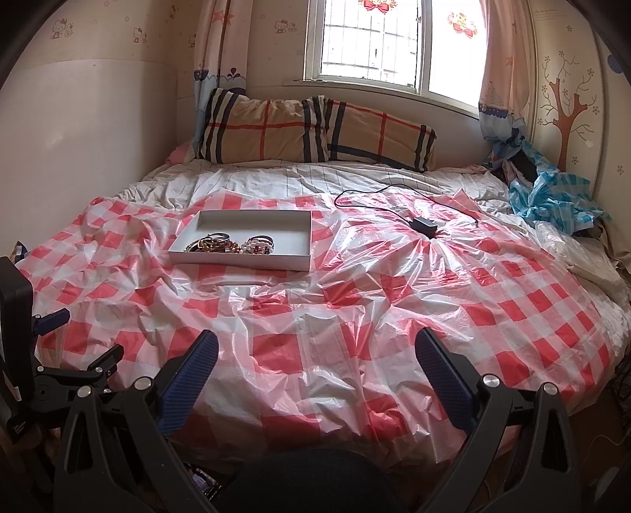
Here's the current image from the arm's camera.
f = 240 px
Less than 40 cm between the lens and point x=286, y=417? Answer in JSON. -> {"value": true}
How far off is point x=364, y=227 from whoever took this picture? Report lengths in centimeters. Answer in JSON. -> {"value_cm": 55.6}
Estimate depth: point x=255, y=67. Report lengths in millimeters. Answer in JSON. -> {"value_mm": 956}
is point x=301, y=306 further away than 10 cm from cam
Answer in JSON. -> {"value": true}
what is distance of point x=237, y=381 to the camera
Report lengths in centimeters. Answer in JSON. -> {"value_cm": 22.1}
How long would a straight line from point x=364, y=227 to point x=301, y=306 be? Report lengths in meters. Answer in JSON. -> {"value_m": 0.283}
